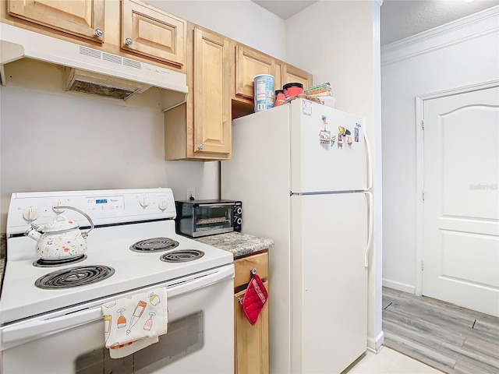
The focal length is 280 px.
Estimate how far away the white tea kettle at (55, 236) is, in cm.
113.9
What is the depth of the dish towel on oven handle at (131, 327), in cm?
90.0
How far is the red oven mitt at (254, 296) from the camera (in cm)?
145.1
